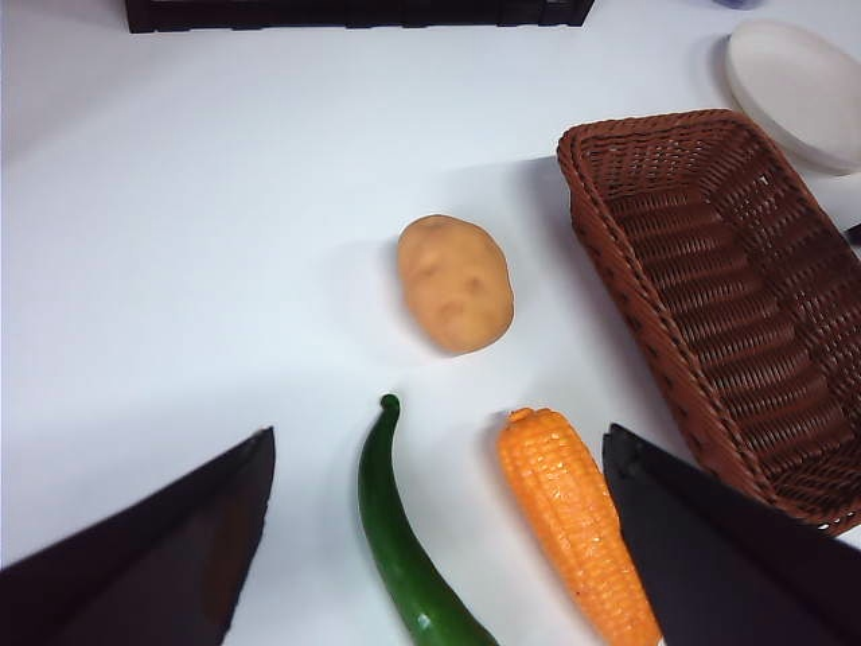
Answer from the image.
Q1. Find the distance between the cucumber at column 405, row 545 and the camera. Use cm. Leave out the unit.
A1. 28.9

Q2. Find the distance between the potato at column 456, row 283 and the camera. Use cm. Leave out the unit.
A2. 34.6

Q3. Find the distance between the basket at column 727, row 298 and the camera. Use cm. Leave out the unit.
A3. 44.9

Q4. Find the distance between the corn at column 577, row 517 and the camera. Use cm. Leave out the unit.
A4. 30.2

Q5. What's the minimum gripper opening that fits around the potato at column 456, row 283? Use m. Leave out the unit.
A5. 0.065

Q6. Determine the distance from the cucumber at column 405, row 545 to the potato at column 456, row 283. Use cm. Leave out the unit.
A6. 14.2

